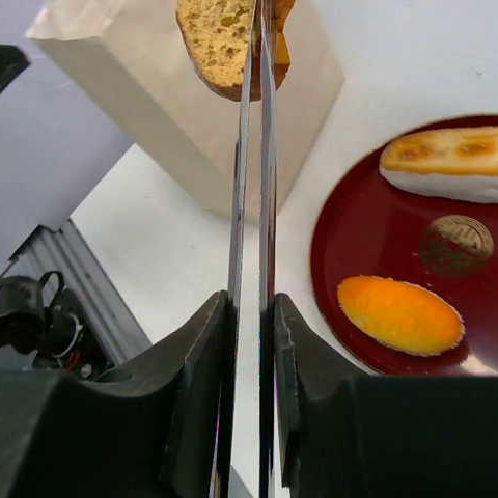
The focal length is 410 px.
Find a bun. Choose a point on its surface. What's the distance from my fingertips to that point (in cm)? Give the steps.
Where the fingertips would meet: at (251, 300), depth ~ 14.9 cm
Bun: at (489, 165), depth ~ 38.3 cm
Ahead = object depth - fingertip depth = 38.3 - 14.9 = 23.4 cm
Right of the fingertips ~ 21.5 cm
Down from the fingertips ~ -10.2 cm
Straight-line distance = sqrt(ahead**2 + right**2 + down**2) = sqrt(23.4**2 + 21.5**2 + (-10.2)**2) = 33.4 cm
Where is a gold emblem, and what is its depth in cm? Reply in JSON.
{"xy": [457, 246], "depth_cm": 40.9}
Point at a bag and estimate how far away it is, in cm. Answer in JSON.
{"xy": [119, 49], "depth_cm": 30.8}
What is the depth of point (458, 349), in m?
0.369
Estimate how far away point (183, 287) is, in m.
0.569
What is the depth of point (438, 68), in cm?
52.3
